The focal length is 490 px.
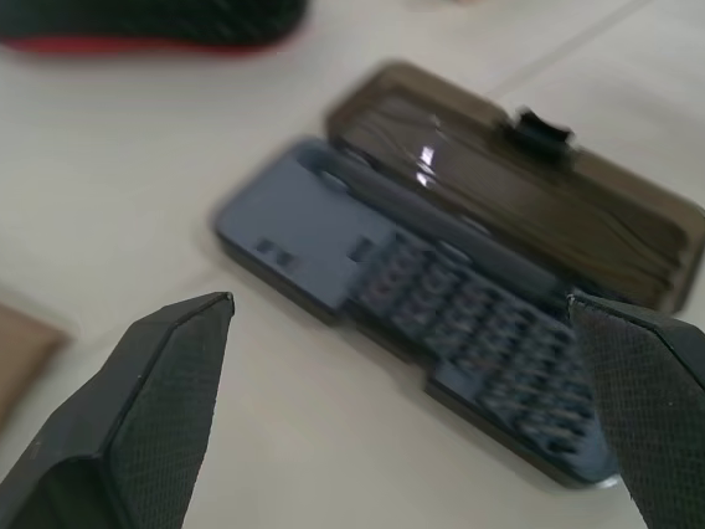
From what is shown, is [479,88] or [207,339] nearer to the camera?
[207,339]

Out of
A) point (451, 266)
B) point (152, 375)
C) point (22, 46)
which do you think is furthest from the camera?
point (22, 46)

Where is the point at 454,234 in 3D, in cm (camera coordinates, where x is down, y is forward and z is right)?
(-1.5, 23.6, 4.9)

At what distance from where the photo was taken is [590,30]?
1.199 ft

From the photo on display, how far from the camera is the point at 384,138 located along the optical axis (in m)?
0.287

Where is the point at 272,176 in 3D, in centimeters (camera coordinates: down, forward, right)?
(-4.5, 25.3, -4.1)

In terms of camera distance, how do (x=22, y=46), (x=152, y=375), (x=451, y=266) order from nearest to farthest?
(x=152, y=375) < (x=451, y=266) < (x=22, y=46)

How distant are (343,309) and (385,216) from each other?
5.2 centimetres

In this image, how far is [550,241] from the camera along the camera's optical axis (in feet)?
0.827

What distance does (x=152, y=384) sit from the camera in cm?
6.6

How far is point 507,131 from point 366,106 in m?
0.086

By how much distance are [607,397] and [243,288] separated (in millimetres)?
182

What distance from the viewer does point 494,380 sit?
200 mm

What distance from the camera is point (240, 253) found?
23.9 cm

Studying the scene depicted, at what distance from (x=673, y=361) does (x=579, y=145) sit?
256 mm

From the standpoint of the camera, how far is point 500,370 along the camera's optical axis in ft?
0.663

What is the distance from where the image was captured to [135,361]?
2.72 inches

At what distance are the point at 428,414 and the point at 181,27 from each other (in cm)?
27.1

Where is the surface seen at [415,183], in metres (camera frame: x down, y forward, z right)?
(-0.044, 0.267, 0.034)

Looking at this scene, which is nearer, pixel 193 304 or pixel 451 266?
pixel 193 304

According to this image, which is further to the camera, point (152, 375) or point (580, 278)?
point (580, 278)

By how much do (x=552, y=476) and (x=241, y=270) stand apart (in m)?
0.167

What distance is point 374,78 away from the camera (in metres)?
0.315
